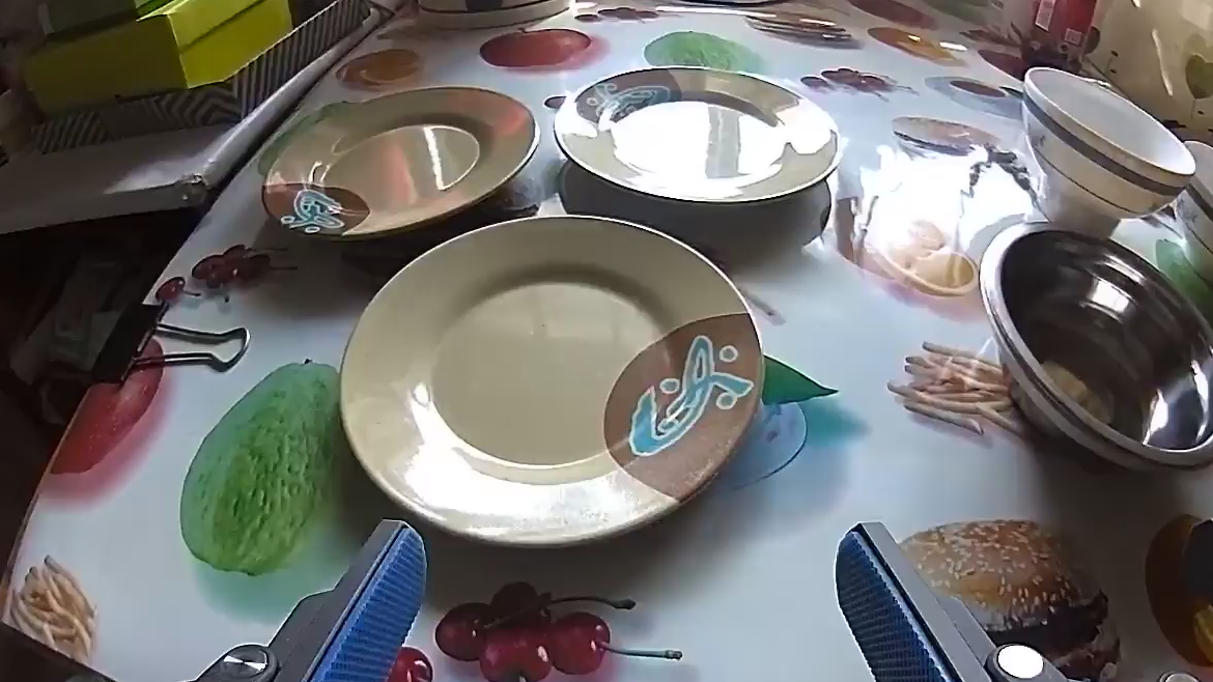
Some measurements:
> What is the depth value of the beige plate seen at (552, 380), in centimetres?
approx. 22.4 cm
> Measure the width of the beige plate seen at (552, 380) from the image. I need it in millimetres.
approx. 145 mm
